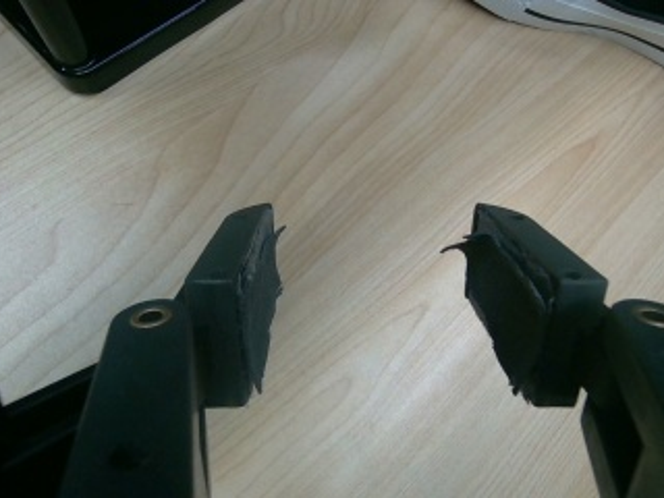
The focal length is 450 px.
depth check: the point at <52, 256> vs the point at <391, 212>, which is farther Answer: The point at <391, 212>
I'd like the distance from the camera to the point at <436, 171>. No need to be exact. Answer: ~228 mm
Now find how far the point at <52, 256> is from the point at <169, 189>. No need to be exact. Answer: ~54 mm
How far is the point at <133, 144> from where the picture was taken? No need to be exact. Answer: ~204 mm
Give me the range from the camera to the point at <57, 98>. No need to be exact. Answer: ~203 mm
